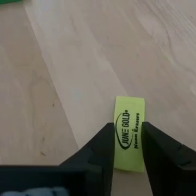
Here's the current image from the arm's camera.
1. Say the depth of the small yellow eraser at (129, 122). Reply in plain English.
Measured from the camera, the small yellow eraser at (129, 122) is 109 mm away.
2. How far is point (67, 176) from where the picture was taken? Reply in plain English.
In this image, the depth of point (67, 176) is roughly 36 mm.
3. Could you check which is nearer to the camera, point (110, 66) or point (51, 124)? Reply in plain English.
Between point (51, 124) and point (110, 66), the nearer to the camera turns out to be point (51, 124).
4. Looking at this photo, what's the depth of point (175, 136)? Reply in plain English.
Point (175, 136) has a depth from the camera of 115 mm.
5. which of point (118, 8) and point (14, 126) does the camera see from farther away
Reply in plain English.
Comparing point (14, 126) and point (118, 8), the more distant object is point (118, 8).
